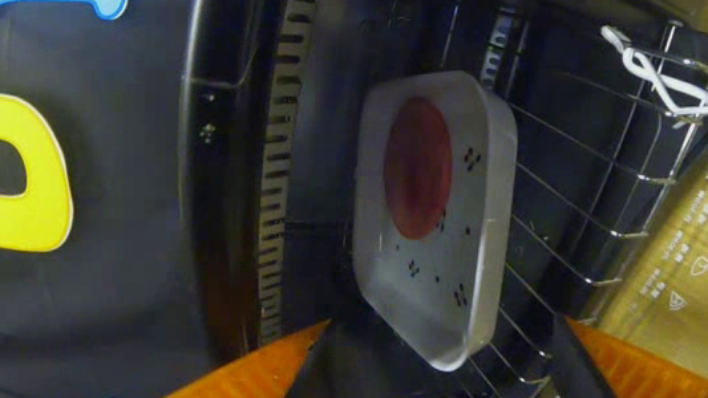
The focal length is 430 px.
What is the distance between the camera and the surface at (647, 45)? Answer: 11.2 cm
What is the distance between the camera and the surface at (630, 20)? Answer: 10.2 cm
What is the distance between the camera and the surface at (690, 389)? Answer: 7.5 cm
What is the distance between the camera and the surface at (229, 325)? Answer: 13.9 cm
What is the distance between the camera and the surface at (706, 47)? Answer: 9.4 cm
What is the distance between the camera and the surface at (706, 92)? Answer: 8.2 cm
